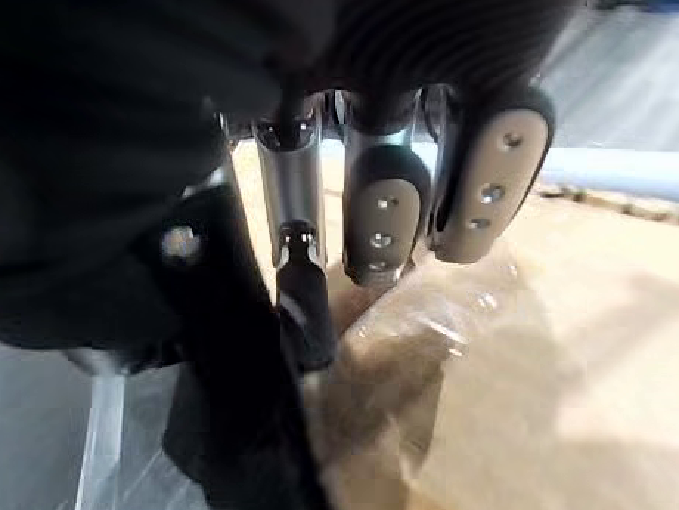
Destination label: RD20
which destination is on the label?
RD20
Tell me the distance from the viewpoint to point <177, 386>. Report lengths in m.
~0.136 m
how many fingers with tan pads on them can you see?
Two fingers with tan pads are visible.
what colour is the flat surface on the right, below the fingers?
It's light brown.
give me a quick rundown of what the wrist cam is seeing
A robot hand with black and metallic fingers fills the top and left of the view. Below the fingers there's some crinkly clear plastic over a brown, cardboard-like surface. The right side is brightly lit, and grey areas show at the lower left and upper right.
